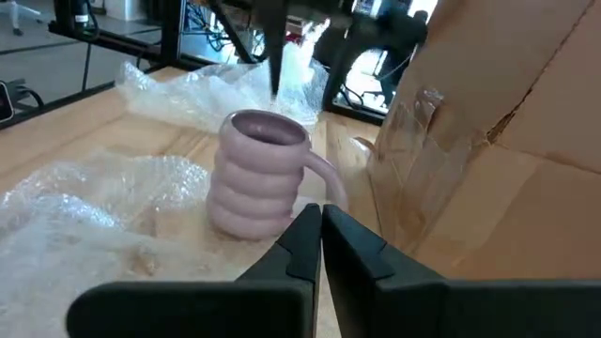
Along the approach vector, what's the offset from the TCP to the lilac ribbed mug (millimeters)? Answer in a sentence. Answer: Along where the gripper points, the separation between its tips and the lilac ribbed mug is 128 millimetres.
Robot, how far are your fingertips from the bubble wrap @ (191, 101) (millimeters)? Answer in a sentence. Answer: Measured at the fingertips, my distance to the bubble wrap @ (191, 101) is 421 millimetres.
Side offset from my fingertips to the lilac ribbed mug (millimeters)? Answer in a sentence. Answer: Laterally, the lilac ribbed mug lies away from the gripper tips by 39 millimetres to the left.
If we only count the gripper's forward direction, how far is the handle @ (315, 163) from the fingertips (millimeters)? Answer in a sentence. Answer: In the pointing direction, the distance still to close between the jaws and the handle @ (315, 163) is 148 millimetres.
